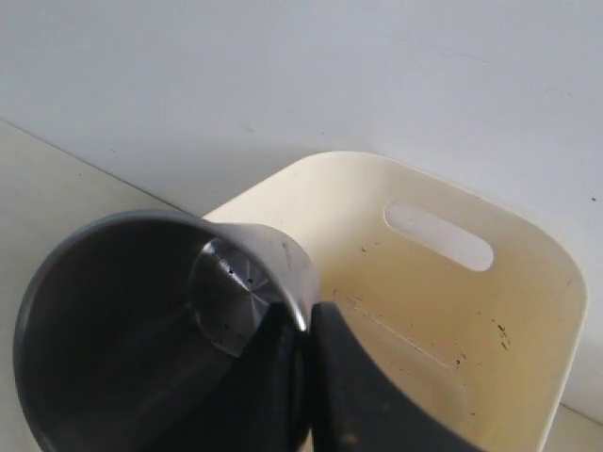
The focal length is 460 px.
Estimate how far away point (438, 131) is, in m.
0.282
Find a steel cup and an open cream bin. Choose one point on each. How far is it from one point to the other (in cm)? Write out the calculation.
Steel cup: at (141, 330), depth ≈ 15.1 cm
Open cream bin: at (490, 320), depth ≈ 30.7 cm
Offset in the image plane ≈ 17.9 cm
Depth offset = 30.7 − 15.1 = 15.6 cm
Distance = √(offset in the image plane² + depth offset²) = √(17.9² + 15.6²) = 23.7 cm
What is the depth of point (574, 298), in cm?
23.2
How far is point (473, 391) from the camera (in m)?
0.330
